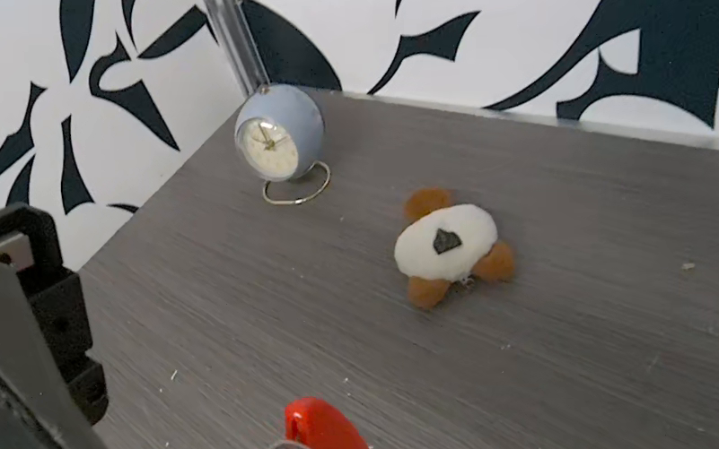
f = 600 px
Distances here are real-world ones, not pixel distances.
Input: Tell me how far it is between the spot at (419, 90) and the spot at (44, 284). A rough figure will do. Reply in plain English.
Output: The estimated distance from the spot at (44, 284) to the spot at (419, 90) is 61 cm.
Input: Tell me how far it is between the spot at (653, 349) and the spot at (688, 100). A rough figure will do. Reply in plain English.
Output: The estimated distance from the spot at (688, 100) to the spot at (653, 349) is 23 cm.
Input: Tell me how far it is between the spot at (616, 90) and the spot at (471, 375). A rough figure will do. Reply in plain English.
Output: The estimated distance from the spot at (471, 375) to the spot at (616, 90) is 29 cm.
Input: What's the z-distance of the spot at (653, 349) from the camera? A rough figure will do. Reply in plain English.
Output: In camera coordinates, the spot at (653, 349) has a depth of 44 cm.
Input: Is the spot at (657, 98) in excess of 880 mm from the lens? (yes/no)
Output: no
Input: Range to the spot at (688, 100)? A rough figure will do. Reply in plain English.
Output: In this image, the depth of the spot at (688, 100) is roughly 58 cm.
